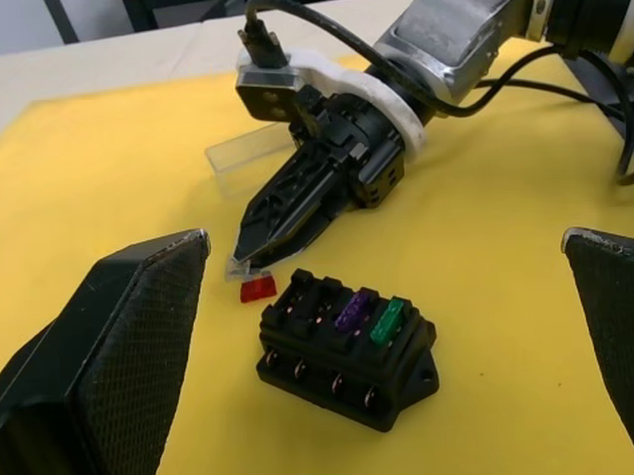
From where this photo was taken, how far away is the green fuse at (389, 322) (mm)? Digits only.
197
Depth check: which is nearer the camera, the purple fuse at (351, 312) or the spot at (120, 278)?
spot at (120, 278)
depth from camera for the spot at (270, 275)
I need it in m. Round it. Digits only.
0.28
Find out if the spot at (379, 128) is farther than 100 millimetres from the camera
yes
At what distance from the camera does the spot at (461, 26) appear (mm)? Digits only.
276
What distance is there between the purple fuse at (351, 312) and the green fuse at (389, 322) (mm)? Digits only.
17
